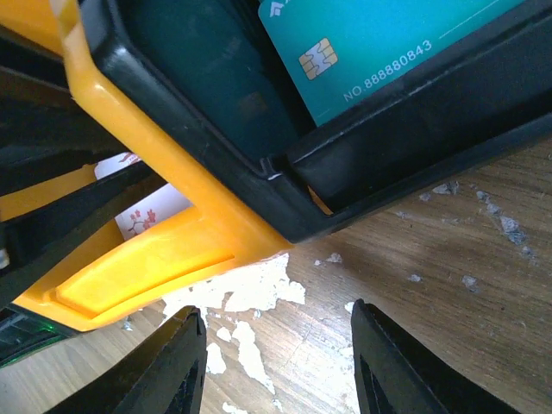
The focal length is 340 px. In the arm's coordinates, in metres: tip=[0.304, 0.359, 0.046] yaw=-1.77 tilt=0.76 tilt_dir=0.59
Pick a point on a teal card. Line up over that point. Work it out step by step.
Teal card: at (341, 49)
Where the gripper would land: (329, 301)
Offset right in the picture ≈ 0.015 m
Offset up in the picture ≈ 0.082 m
Picture right, in the arm's axes = (cos(yaw), sin(yaw)) = (cos(-1.77), sin(-1.77)) = (-0.198, -0.980)
Picture up, in the arm's axes = (-sin(yaw), cos(yaw)) = (0.980, -0.198)
Move = offset right * picture right + offset up * picture up = 0.015 * (-0.198, -0.980) + 0.082 * (0.980, -0.198) = (0.077, -0.031) m
Target = tip + move = (0.304, 0.359) + (0.077, -0.031) = (0.381, 0.328) m
Length of the move = sqrt(0.077^2 + (-0.031)^2) = 0.083 m
Already lined up (within 0.02 m)? 0.083 >= 0.02, so no
